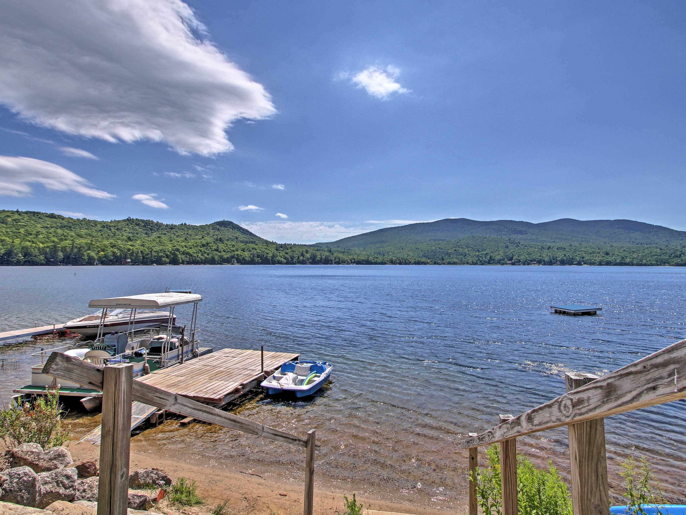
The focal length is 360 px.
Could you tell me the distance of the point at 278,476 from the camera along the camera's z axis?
907 cm

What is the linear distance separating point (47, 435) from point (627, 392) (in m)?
10.5

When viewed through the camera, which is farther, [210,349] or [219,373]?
[210,349]

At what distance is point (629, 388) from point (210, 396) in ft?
41.4

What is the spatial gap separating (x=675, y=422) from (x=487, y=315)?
2354cm

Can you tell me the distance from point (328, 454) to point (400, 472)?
2040mm

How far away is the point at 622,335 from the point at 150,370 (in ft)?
101

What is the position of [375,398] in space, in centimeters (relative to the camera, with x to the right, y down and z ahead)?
(125, 544, 1398)

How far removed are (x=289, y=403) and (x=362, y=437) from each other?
11.7ft

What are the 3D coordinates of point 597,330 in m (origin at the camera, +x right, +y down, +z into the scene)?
(20.01, 5.79, 28.43)

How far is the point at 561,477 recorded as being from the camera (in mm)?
7799

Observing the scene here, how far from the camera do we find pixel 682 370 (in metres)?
1.25

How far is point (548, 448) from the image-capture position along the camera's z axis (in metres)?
10.2

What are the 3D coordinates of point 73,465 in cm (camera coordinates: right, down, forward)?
(-543, 419, 740)

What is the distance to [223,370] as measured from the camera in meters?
15.1

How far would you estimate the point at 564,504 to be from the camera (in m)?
3.60

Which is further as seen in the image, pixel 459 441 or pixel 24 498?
pixel 459 441

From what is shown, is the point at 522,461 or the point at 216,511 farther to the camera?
the point at 216,511

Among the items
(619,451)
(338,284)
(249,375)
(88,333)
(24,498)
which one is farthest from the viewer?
(338,284)

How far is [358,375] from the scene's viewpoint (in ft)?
54.6

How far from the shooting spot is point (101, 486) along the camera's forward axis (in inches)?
107

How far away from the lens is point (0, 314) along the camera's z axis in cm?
3155

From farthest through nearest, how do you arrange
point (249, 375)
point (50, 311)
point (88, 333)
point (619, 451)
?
point (50, 311), point (88, 333), point (249, 375), point (619, 451)
